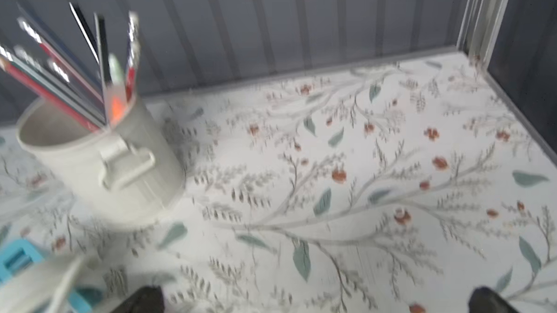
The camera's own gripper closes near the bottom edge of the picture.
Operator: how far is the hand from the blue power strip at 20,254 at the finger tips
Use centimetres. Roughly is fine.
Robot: 26 cm.
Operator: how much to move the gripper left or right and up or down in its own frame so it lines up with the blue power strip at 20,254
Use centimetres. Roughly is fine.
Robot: Left: 22 cm, down: 9 cm.
